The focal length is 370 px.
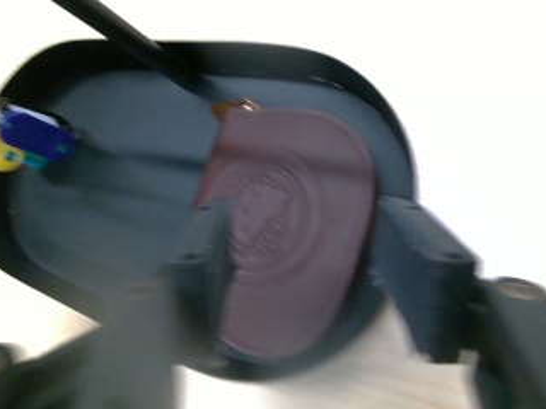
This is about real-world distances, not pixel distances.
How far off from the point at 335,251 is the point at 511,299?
8.6 cm

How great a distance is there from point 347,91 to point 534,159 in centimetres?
8.6

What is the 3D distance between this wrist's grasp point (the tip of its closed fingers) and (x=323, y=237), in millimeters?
42

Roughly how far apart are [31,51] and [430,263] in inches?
14.14

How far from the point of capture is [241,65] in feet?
0.668

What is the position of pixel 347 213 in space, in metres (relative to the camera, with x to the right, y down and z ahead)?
(0.030, 0.004, 0.151)

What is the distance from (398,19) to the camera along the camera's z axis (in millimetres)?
184

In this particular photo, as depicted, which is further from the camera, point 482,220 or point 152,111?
point 152,111

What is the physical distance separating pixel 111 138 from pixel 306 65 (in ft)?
0.462

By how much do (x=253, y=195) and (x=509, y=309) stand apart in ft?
0.381

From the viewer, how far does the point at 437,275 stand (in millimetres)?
69

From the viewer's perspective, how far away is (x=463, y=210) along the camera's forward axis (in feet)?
0.515

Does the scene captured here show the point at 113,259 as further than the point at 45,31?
No

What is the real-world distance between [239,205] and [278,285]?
4.0cm

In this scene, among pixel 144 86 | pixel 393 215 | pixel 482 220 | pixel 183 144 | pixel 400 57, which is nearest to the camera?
pixel 393 215

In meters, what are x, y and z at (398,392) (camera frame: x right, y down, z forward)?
(0.052, 0.079, 0.154)

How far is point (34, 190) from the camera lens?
0.269 metres

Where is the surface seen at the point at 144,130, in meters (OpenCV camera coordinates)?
(-0.082, -0.047, 0.235)

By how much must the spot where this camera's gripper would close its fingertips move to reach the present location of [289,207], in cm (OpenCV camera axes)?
(-0.2, -0.5, 4.6)

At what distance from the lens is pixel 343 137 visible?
155mm

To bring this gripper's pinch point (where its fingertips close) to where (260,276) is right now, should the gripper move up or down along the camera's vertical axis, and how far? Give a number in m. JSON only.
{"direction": "down", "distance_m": 0.025}

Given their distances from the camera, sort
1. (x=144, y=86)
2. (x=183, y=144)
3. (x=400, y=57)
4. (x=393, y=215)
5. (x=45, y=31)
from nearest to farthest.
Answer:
(x=393, y=215) < (x=400, y=57) < (x=183, y=144) < (x=144, y=86) < (x=45, y=31)

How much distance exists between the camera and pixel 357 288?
15.8cm

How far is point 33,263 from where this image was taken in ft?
0.830

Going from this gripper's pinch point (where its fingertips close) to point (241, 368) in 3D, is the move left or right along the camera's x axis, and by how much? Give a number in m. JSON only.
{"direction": "left", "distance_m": 0.023}

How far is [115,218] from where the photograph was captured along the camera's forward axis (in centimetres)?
23.2

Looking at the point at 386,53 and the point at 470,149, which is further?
the point at 386,53
